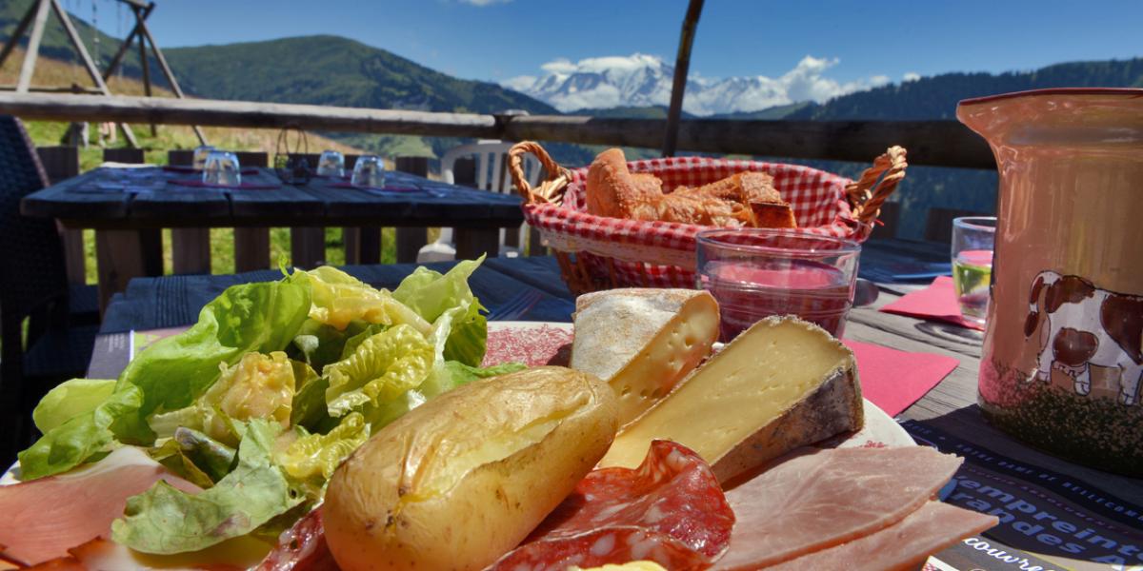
The salad greens at pixel (267, 396) — depth? Tell me briefly.
About 0.310 meters.
Let me know the length of the salad greens at pixel (267, 396). Tell me briefly.
Around 0.175 meters long.
The salad greens at pixel (267, 396) from the drinking glass at pixel (777, 276), distance? Tell me briefly.
~0.239 meters
